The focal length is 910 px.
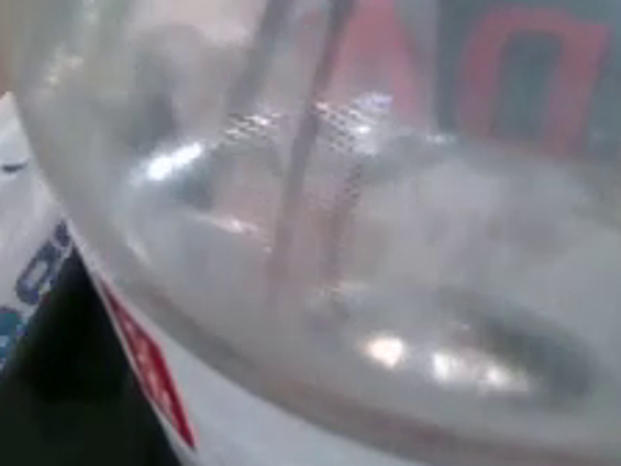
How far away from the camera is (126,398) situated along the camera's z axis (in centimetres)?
8.2

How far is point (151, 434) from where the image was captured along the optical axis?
81 millimetres

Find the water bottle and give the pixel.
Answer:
[572,87]

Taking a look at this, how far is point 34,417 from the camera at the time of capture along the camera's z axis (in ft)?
0.260

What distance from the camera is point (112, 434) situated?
79 millimetres

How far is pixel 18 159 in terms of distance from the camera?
9.30 inches

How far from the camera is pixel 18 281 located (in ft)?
0.786
